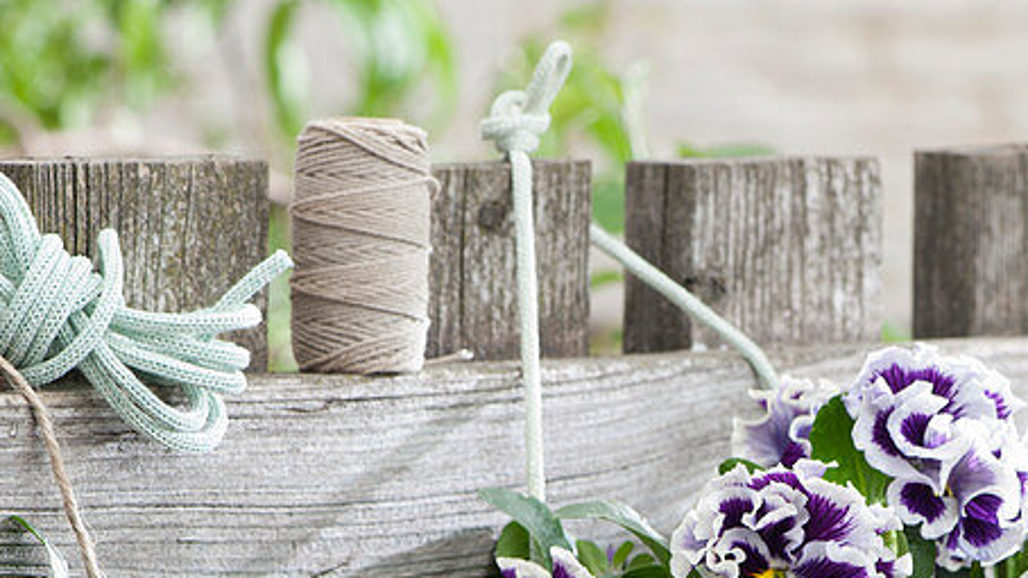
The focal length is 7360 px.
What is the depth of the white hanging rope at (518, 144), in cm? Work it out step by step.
Endpoints: (563, 41), (532, 496)
Real size ~ 12.7 cm
Apparent size = sqrt((563 - 532)**2 + (496 - 41)**2) = 456 px
Depth = focal length * real size / apparent size = 7360 * 12.7 / 456 = 205.0 cm
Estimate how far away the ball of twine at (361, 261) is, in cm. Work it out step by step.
Endpoints: (364, 118), (360, 373)
Real size ~ 7.1 cm
Apparent size = sqrt((364 - 360)**2 + (373 - 118)**2) = 255 px
Depth = focal length * real size / apparent size = 7360 * 7.1 / 255 = 204.9 cm
